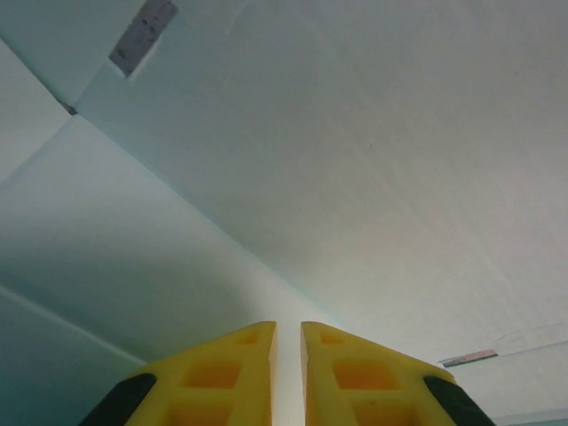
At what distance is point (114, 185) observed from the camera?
83mm

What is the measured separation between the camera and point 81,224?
77 mm

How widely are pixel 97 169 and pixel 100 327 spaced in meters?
0.04

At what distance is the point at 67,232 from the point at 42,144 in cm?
2.1

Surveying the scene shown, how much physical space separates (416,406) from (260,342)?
0.113ft

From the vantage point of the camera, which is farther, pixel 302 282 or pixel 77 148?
pixel 302 282

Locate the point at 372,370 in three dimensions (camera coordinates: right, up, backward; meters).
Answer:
(0.018, -0.032, -0.070)

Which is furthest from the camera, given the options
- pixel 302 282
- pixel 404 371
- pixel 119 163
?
pixel 302 282

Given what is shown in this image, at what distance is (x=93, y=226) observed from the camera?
78 mm

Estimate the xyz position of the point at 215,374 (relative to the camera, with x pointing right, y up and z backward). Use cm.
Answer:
(-1.4, -3.3, -7.1)

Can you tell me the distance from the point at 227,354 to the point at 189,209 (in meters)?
0.04

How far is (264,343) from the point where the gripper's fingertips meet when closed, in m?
0.02

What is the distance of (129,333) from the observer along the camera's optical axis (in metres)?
0.08

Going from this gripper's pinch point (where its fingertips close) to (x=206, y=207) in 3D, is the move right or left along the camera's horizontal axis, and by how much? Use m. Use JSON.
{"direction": "left", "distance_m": 0.023}

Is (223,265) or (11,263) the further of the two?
(223,265)

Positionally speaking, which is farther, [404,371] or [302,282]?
[302,282]

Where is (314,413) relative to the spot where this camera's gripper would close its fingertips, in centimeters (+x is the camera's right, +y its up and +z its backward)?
(0.4, 0.1, 3.6)

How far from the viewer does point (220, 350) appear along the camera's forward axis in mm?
73

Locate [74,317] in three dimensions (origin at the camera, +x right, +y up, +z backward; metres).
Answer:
(-0.045, -0.022, -0.073)

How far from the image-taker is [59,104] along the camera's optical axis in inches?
3.14

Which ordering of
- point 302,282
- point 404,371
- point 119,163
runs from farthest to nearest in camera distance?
point 302,282 > point 119,163 > point 404,371

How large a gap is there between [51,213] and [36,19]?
0.04m

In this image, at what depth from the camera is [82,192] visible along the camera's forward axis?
0.259 ft

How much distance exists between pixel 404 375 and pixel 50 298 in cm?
7.2

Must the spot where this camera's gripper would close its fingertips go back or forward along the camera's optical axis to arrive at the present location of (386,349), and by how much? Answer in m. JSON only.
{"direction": "back", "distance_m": 0.020}

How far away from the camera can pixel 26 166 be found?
2.88 inches

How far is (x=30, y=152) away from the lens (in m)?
0.07
